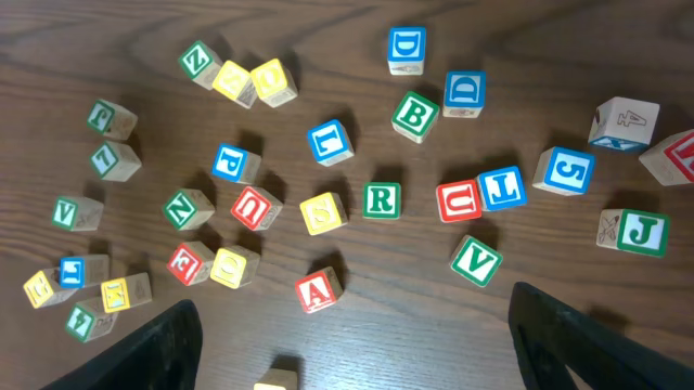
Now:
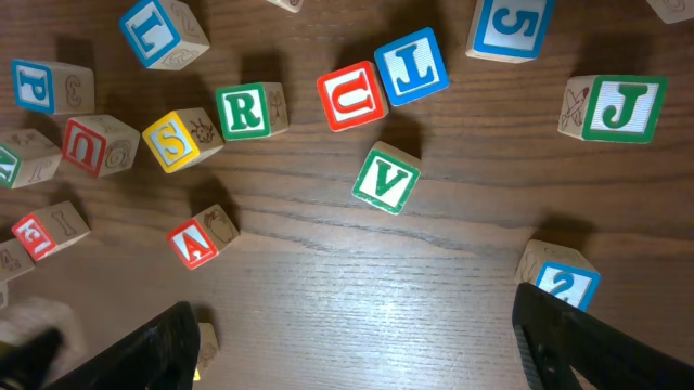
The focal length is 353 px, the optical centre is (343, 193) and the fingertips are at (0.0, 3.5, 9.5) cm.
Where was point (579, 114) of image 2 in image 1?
[613, 232]
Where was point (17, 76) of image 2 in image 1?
[221, 153]
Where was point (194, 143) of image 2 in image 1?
[338, 216]
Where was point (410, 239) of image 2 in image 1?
[483, 314]
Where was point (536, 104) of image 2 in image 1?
[580, 224]
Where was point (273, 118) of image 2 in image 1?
[400, 207]
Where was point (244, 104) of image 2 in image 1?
[383, 195]
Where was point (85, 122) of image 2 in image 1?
[256, 190]
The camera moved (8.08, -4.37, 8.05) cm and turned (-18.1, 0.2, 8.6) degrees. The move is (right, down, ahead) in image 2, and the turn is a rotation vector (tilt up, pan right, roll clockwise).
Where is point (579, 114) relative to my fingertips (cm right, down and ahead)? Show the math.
Match in image 1: (613, 232)
Lens distortion: small
Corrected for the turn = (613, 232) rotated by (18.1, -0.2, -8.6) degrees = (614, 77)
Disparity in y = 77 − 114 = -37 px
Pixels from centre = 77 − 193 = -116 px
Depth = (focal length × move down − pixels from centre × move ahead) ÷ disparity = (353 × (-4.37) − (-116) × 8.05) ÷ (-37) = (-1542.61 − (-933.8)) ÷ (-37) = -608.81 ÷ (-37) = 16.5 cm
Right of the camera = (x − centre x) × depth ÷ focal length = (579 − 343) × 16.5 ÷ 353 = 11.0 cm
Down from the camera = (y − centre y) × depth ÷ focal length = (114 − 193) × 16.5 ÷ 353 = -3.7 cm
Offset = (right, down, depth) − fingertips = (11.0, -3.7, 16.5) − (0.0, 3.5, 9.5) = (11.0, -7.2, 7.0) cm
Between the fingers? no
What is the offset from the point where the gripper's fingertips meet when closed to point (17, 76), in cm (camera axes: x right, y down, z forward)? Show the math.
Match in image 1: (221, 153)
Lens distortion: small
Corrected for the turn = (221, 153) rotated by (18.1, -0.2, -8.6) degrees = (196, 53)
Disparity in x = 196 − 17 = 179 px
Pixels from centre = 196 − 343 = -147 px
Depth = (focal length × move right − pixels from centre × move ahead) ÷ disparity = (353 × 8.08 − (-147) × 8.05) ÷ 179 = (2852.24 − (-1183.35)) ÷ 179 = 4035.59 ÷ 179 = 22.5 cm
Right of the camera ≈ -21.0 cm
Down from the camera ≈ -7.5 cm
Offset = (right, down, depth) − fingertips = (-21.0, -7.5, 22.5) − (0.0, 3.5, 9.5) = (-21.0, -11.0, 13.0) cm
Between the fingers? no
